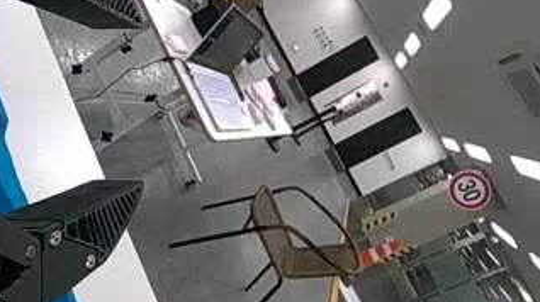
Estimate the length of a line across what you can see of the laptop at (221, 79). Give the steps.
Physical span: about 36.6 cm
Edges: (215, 125), (231, 6)
Span in the image = sqrt((231 - 215)^2 + (125 - 6)^2) = 120 px
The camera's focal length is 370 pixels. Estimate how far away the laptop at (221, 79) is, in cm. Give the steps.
Distance = focal length * physical span / span in the image = 370 * 36.6 / 120 = 112.8 cm
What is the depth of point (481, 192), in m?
4.225
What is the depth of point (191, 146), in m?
2.534
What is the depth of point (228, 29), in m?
1.194
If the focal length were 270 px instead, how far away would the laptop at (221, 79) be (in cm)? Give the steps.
Distance = focal length * physical span / span in the image = 270 * 36.6 / 120 = 82.3 cm
